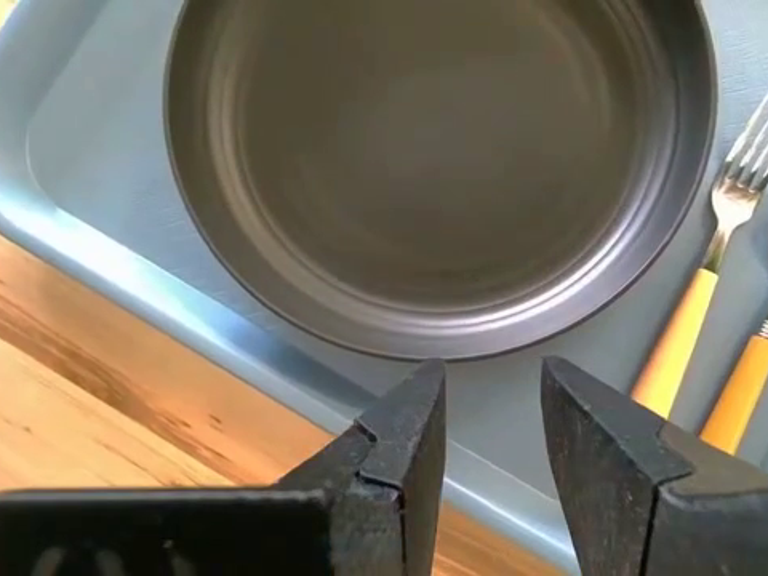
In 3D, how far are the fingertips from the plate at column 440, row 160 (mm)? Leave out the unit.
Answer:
176
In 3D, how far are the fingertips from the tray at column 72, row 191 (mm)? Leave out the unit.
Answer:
276
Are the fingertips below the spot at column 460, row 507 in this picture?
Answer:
no
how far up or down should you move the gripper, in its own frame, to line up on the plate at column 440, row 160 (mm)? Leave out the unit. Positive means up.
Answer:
24
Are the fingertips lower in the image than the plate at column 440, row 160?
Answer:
yes
